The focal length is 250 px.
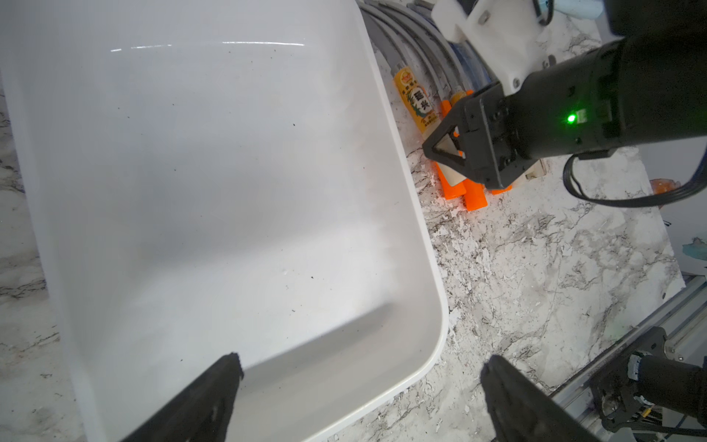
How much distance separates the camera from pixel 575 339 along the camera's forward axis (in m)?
0.371

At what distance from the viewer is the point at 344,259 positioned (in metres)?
0.265

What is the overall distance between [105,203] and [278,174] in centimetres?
14.2

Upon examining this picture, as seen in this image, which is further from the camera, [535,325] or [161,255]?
[535,325]

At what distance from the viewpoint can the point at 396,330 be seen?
261mm

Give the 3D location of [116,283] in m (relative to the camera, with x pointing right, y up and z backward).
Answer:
(-0.195, -0.045, -0.201)

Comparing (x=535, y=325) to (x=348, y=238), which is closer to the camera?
(x=348, y=238)

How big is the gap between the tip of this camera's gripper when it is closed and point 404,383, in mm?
130

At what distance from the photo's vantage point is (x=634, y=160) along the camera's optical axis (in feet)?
1.584

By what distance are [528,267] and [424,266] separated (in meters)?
0.231

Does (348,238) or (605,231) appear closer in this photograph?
(348,238)

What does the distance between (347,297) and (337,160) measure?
0.140 m

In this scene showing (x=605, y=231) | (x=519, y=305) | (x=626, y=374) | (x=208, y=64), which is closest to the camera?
(x=208, y=64)

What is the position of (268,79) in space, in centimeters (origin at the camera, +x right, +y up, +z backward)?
(-9.2, 14.4, -26.2)

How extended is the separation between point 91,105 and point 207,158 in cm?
9.2

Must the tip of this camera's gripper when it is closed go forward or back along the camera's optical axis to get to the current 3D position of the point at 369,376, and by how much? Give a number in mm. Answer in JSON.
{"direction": "forward", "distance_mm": 118}

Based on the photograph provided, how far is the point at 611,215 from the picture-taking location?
43.6cm

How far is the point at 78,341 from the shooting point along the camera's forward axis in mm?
136

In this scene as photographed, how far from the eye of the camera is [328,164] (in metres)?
0.273

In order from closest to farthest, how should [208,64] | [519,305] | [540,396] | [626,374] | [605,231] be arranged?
[540,396]
[208,64]
[519,305]
[626,374]
[605,231]

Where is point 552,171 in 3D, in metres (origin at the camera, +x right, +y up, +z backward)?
(0.320, 0.080, -0.401)

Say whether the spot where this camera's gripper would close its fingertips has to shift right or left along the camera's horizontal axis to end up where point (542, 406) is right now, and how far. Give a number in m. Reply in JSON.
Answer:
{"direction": "right", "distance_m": 0.047}

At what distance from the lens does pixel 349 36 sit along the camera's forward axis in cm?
23.0

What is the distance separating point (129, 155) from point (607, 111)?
335 millimetres

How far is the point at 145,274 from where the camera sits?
0.209 m

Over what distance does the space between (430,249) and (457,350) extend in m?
0.162

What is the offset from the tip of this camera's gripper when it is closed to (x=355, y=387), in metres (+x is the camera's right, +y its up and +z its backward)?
(0.000, -0.077, -0.111)
